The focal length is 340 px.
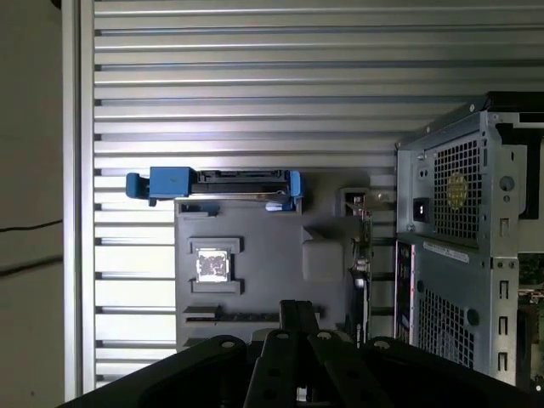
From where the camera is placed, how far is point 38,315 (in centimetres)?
123.6

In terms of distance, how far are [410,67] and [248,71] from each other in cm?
18.0

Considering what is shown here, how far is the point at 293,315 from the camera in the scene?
0.459 feet

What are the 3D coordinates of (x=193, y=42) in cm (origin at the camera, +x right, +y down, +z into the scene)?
(-9.0, -18.8, 37.9)

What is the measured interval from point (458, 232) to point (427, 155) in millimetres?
87

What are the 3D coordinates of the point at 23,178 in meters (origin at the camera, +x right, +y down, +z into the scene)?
(-0.918, -0.109, 1.224)

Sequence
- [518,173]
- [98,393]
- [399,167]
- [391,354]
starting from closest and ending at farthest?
[98,393] < [391,354] < [518,173] < [399,167]

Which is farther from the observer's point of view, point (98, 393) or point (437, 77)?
point (437, 77)

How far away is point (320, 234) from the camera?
0.370 m

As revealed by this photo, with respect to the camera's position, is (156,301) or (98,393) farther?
(156,301)

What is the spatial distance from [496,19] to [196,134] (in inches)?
14.02

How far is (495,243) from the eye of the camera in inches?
7.97

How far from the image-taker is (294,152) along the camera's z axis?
37.7 centimetres

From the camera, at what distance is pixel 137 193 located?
8.60 inches

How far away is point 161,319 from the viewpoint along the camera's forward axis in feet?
1.252

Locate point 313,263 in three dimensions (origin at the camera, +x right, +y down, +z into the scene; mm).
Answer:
(28, 39, 234)

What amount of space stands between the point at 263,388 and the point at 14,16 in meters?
1.661

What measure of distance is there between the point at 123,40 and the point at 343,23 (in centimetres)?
25.1

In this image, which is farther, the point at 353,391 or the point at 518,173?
the point at 518,173

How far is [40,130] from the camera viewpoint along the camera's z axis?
1.221 meters

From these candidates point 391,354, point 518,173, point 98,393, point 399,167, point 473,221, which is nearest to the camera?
point 98,393

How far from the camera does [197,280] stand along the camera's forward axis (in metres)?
0.363

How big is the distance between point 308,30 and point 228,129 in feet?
0.470
